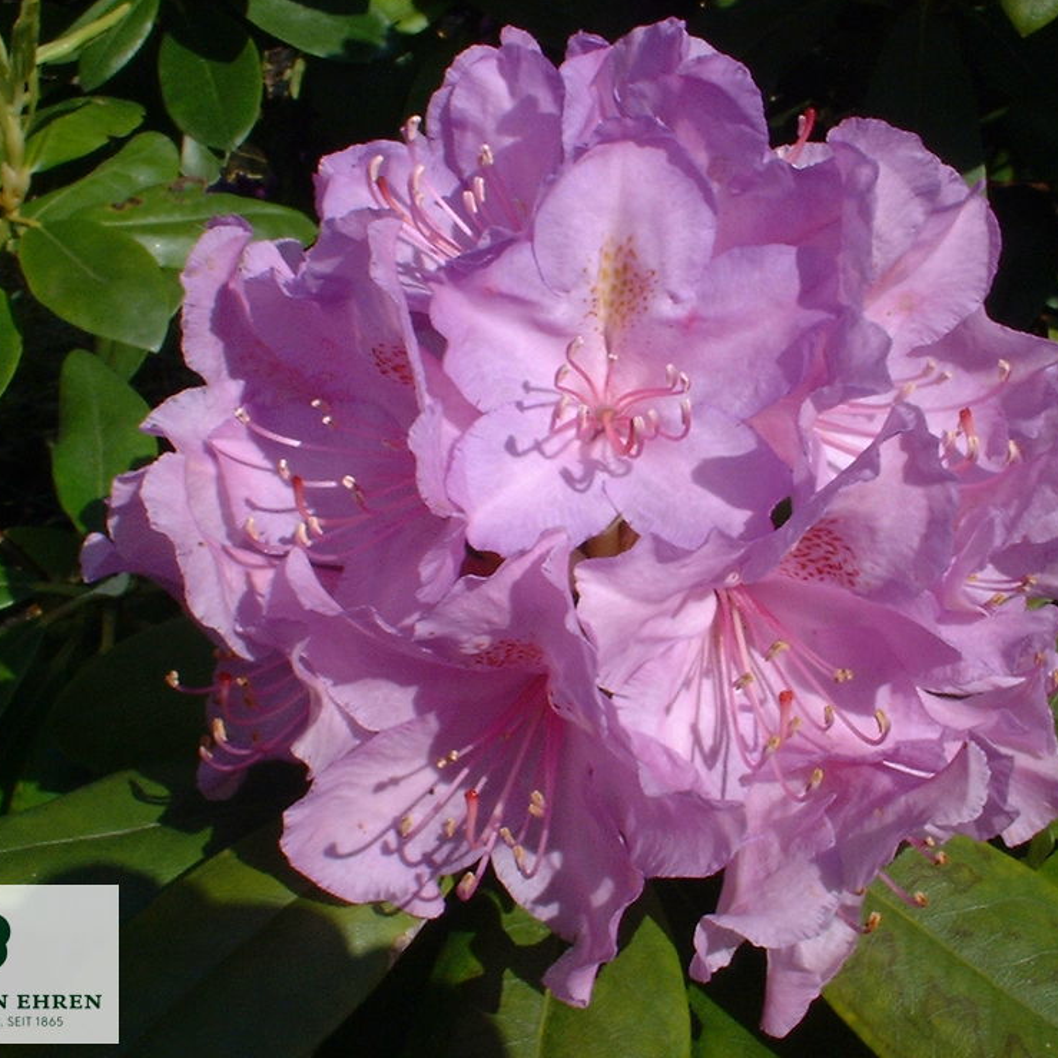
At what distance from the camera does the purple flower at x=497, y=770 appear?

27.7 cm

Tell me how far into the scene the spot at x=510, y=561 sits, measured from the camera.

24.0 cm

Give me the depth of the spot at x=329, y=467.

27.9 cm

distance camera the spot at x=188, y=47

37.4 cm

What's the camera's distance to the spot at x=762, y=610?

26.5 cm

